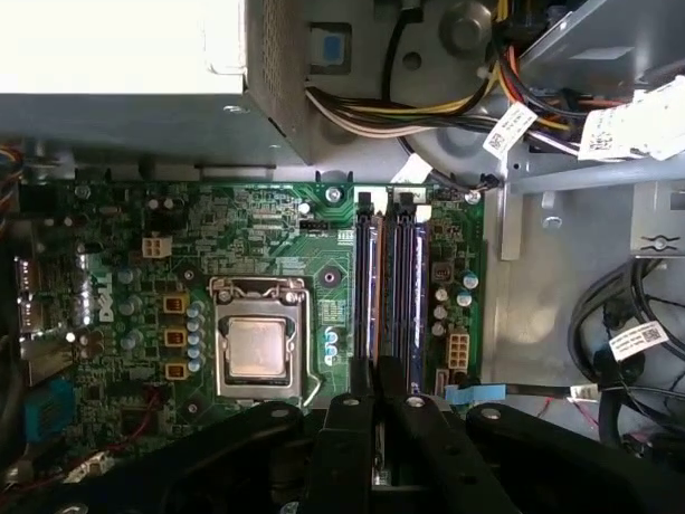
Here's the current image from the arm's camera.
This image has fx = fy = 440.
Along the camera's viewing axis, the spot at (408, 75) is 232mm out.
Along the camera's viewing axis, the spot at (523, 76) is 193mm out.
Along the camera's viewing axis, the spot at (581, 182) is 164mm out.
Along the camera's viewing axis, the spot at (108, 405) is 244mm out.
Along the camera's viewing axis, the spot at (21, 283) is 232mm out.
